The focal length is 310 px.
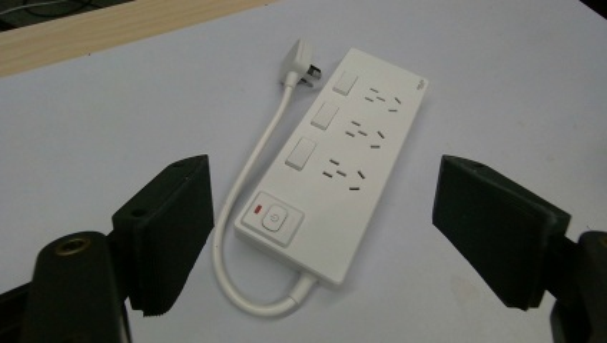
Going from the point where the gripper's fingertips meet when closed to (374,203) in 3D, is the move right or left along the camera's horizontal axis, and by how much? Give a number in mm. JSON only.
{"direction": "right", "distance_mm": 43}

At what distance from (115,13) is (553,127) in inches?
19.45

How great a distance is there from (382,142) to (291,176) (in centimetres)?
8.4

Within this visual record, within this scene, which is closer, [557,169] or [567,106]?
[557,169]

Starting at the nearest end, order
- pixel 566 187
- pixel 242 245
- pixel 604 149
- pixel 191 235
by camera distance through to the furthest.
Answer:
pixel 191 235 → pixel 242 245 → pixel 566 187 → pixel 604 149

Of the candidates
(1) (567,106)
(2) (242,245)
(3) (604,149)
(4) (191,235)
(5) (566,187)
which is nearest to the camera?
(4) (191,235)

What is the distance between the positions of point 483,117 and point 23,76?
44.7cm

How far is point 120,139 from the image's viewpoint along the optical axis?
10.62 inches

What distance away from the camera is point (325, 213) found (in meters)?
0.227

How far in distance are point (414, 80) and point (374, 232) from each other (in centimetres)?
15.1

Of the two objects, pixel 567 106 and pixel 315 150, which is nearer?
pixel 315 150

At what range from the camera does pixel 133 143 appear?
0.882 ft

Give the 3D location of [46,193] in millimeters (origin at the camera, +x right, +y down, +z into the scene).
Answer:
(-202, 17, 242)

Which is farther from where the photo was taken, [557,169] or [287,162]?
[557,169]

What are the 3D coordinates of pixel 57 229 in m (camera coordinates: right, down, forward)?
(-0.183, 0.043, 0.230)

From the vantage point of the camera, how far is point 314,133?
25.9cm

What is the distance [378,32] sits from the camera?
0.358 meters

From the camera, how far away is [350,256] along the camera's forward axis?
0.215 meters

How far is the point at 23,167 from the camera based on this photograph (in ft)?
0.819

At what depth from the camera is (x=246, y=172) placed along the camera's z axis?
0.249m

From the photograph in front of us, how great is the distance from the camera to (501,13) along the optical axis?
398 mm

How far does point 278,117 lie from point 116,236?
0.206 metres

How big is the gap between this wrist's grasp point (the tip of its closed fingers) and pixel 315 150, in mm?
140

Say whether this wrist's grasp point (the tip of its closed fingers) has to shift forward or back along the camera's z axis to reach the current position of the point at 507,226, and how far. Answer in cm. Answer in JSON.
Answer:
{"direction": "back", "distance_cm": 3.3}

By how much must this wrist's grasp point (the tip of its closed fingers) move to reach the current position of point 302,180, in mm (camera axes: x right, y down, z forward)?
(-11, 5, 126)

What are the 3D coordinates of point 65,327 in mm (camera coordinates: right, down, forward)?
(-37, 24, 48)

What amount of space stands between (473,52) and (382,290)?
29.5cm
